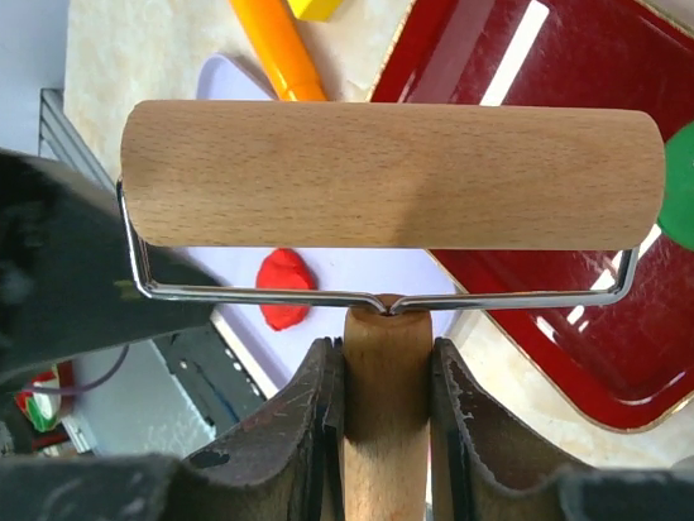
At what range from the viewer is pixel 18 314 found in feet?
0.570

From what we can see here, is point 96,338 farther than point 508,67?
No

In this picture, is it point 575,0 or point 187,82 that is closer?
point 575,0

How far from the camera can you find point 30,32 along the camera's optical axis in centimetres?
73.4

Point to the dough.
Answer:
[286,277]

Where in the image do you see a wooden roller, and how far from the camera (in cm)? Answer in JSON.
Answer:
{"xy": [395, 173], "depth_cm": 10.4}

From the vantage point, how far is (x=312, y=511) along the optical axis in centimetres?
7.6

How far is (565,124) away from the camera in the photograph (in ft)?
0.343

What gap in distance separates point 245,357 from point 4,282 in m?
0.379

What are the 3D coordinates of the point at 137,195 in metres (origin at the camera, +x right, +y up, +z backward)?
(-0.040, 0.012, -0.109)

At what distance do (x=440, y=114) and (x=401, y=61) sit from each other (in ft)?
0.762

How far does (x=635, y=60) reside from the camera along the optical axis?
0.236 m

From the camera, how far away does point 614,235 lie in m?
0.107

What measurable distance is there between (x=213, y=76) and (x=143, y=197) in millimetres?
408

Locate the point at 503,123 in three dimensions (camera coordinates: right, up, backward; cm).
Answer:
(3.1, 2.7, -10.5)

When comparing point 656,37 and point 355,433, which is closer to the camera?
point 355,433

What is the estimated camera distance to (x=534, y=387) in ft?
1.020

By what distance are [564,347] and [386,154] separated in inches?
8.87

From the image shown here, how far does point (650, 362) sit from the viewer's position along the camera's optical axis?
25.5 centimetres
